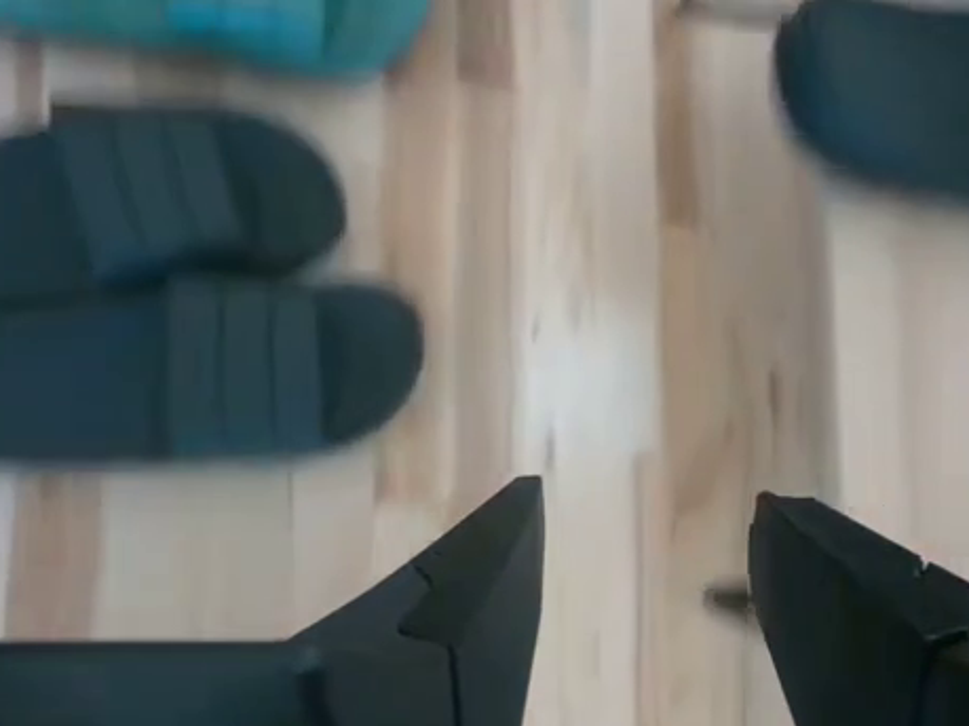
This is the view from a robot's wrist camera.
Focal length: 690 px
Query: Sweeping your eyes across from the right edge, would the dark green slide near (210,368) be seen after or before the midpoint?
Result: After.
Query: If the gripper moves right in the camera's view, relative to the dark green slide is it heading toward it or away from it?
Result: Away from it.
